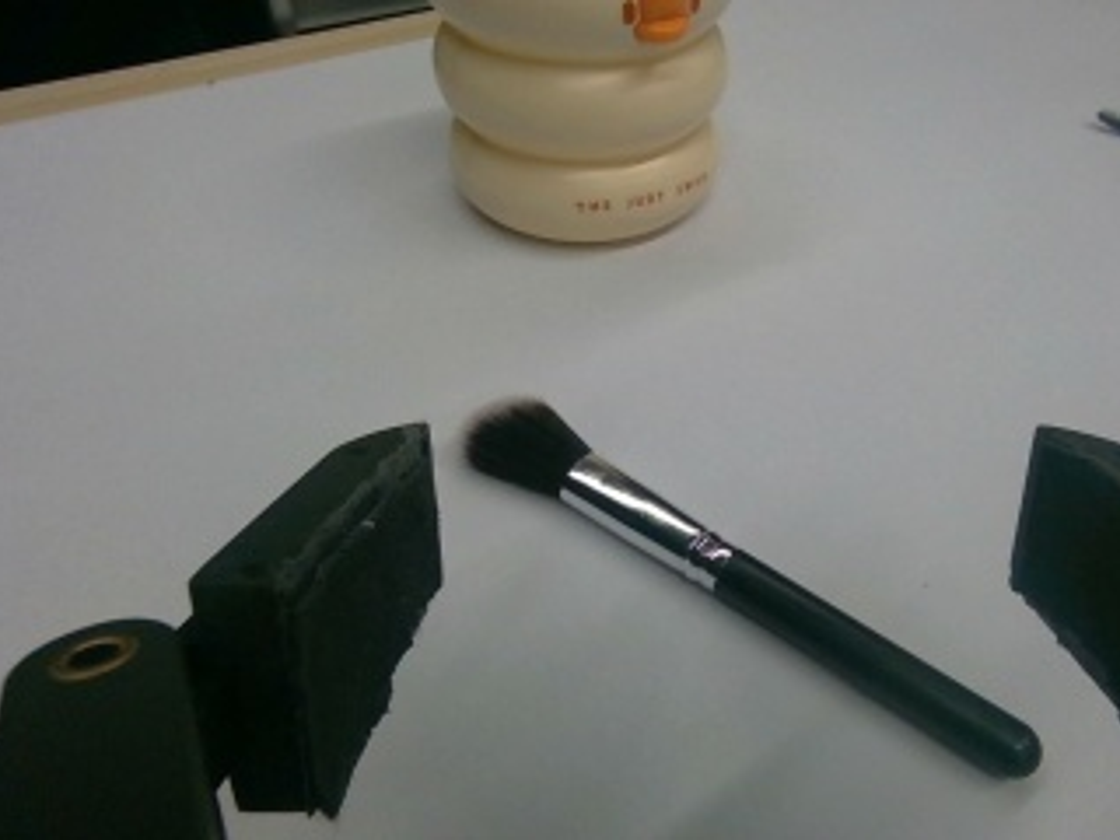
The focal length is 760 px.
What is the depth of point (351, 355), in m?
0.24
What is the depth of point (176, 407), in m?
0.22
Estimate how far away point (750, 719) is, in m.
0.17
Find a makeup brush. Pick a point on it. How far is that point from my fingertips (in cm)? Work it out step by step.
Where the fingertips would meet: at (726, 470), depth ≈ 11.4 cm
Makeup brush: at (523, 446), depth ≈ 20.5 cm
Forward = object depth - fingertip depth = 20.5 - 11.4 = 9.1 cm
Right of the fingertips ≈ -4.7 cm
Down from the fingertips ≈ -0.1 cm
Straight-line distance = sqrt(forward^2 + right^2 + down^2) = sqrt(9.1^2 + (-4.7)^2 + (-0.1)^2) = 10.2 cm
